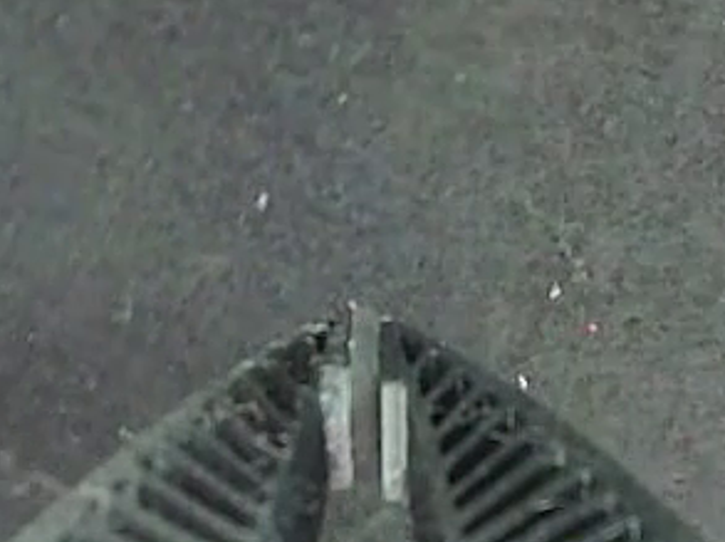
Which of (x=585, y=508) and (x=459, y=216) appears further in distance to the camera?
(x=459, y=216)

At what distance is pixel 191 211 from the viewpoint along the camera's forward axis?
0.518 ft

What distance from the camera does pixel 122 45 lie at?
147 millimetres

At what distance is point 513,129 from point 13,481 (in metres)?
0.10

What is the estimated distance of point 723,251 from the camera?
0.501 ft

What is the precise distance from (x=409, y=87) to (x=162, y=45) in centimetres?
3.3

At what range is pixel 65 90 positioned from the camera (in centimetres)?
15.1

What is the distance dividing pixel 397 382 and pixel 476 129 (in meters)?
0.04

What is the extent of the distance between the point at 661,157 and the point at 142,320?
0.08 meters

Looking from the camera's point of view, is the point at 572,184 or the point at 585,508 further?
the point at 572,184

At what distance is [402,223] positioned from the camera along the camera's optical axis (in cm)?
15.5

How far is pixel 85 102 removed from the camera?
0.496 feet

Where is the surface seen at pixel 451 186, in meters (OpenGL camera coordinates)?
(0.012, 0.011, -0.152)

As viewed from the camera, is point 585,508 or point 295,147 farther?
point 295,147

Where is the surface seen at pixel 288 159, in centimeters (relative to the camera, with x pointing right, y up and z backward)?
(-1.0, 1.5, -15.2)

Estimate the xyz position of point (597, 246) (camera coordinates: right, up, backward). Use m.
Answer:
(0.032, 0.003, -0.154)

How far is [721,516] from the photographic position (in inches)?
6.85

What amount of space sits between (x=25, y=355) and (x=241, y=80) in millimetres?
56

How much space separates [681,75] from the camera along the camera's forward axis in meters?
0.14

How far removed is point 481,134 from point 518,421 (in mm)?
51

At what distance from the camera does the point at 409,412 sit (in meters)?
0.11
